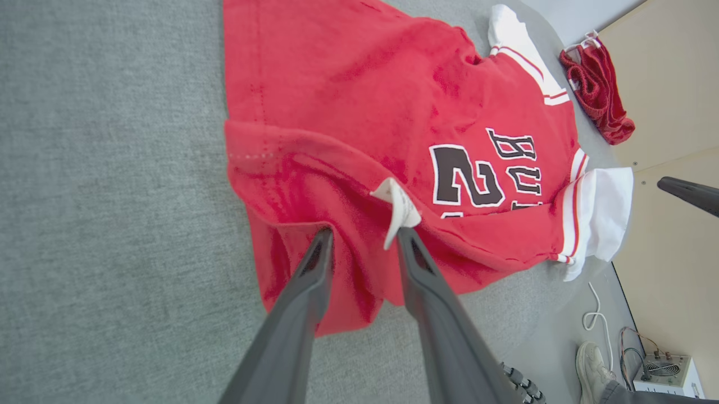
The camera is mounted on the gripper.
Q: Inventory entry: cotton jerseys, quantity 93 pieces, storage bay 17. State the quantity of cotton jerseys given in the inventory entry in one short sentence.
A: The quantity of cotton jerseys is 93 pieces.
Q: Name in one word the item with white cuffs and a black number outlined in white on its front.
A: Shirt
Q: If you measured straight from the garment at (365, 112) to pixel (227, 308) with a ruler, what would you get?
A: Approx. 123 mm
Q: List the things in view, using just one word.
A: Clothing
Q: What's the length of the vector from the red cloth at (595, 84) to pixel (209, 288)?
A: Approx. 561 mm
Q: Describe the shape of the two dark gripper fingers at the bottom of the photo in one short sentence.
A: They are long and narrow, tapering towards their tips.
